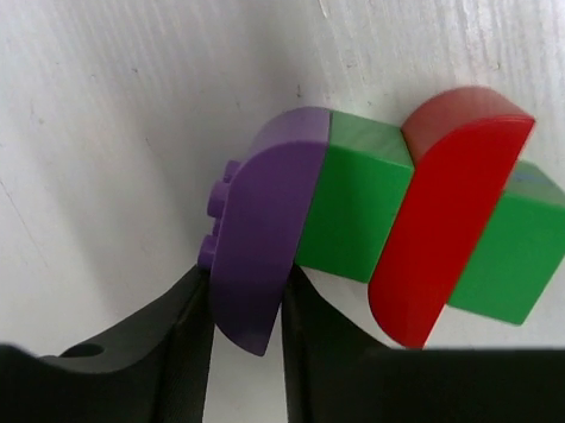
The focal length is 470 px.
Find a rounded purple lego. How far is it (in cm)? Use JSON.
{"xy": [265, 221], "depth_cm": 11.0}
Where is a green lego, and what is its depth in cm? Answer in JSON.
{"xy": [357, 202], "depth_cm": 10.6}
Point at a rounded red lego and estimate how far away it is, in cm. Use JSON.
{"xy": [446, 214], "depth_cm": 10.4}
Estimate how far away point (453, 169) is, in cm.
9.9
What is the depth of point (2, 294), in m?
0.175
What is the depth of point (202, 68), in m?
0.128
